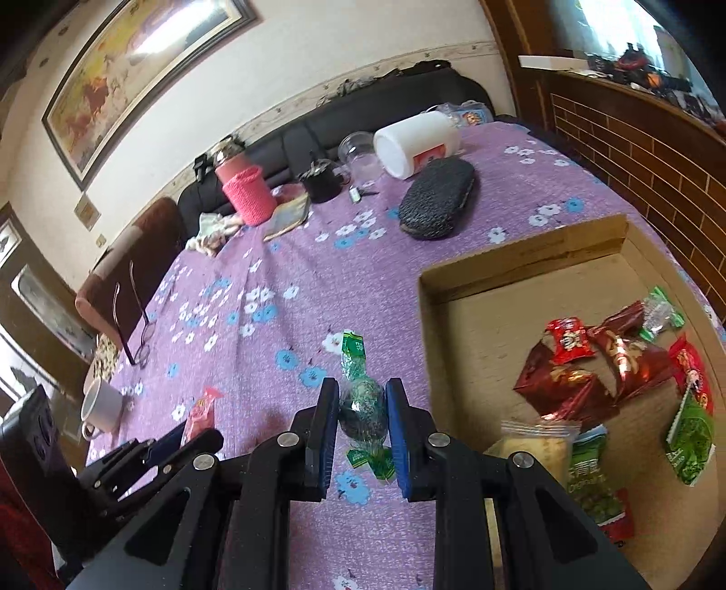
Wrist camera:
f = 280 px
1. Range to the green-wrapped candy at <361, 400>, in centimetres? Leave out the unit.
11.0
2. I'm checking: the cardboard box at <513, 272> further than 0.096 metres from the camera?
yep
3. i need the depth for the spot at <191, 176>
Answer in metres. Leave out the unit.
1.438
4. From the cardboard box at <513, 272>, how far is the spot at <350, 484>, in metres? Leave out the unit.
0.194
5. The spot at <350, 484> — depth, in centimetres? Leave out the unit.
15.6
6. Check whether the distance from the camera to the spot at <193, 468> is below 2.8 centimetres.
nope
